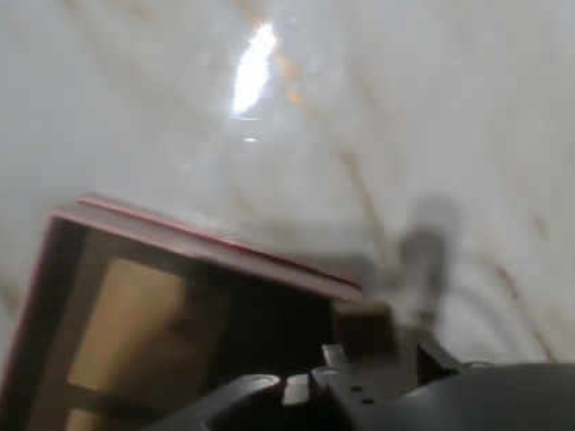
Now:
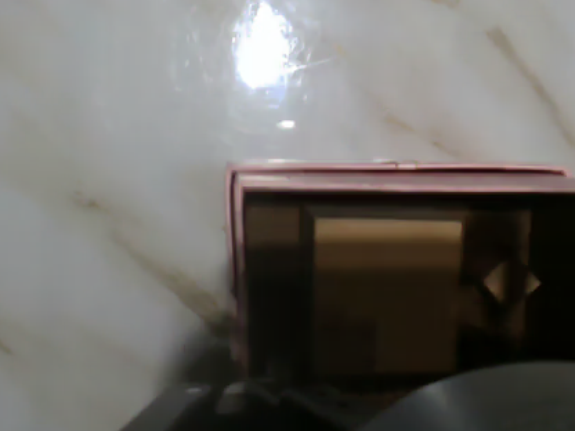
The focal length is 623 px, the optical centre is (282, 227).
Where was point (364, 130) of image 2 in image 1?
[214, 204]
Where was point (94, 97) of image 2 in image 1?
out of view
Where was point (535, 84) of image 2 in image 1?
[368, 204]
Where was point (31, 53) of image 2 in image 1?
out of view
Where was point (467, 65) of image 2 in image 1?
[315, 173]
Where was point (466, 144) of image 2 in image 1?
[299, 239]
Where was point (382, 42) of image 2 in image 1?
[247, 134]
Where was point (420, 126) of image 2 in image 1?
[264, 214]
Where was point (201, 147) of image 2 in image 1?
[65, 181]
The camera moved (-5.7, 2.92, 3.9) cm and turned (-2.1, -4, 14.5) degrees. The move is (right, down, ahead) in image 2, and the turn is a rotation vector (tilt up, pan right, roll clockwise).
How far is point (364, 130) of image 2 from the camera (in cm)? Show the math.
Same point in image 1: (214, 204)
Lens distortion: small
Without the rotation = (214, 204) rotated by (2.1, 4, -14.5) degrees = (251, 194)
Shift in x = 251 - 364 = -113 px
Pixels from centre = 251 - 282 = -31 px
Depth = (focal length * move right - pixels from centre * move ahead) / shift = (623 * (-5.7) - (-31) * 3.9) / (-113) = (-3551.1 - (-120.9)) / (-113) = -3430.2 / (-113) = 30.4 cm
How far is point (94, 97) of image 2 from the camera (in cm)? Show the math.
Same point in image 1: out of view, so can't triangulate
Estimated depth: about 29.7 cm
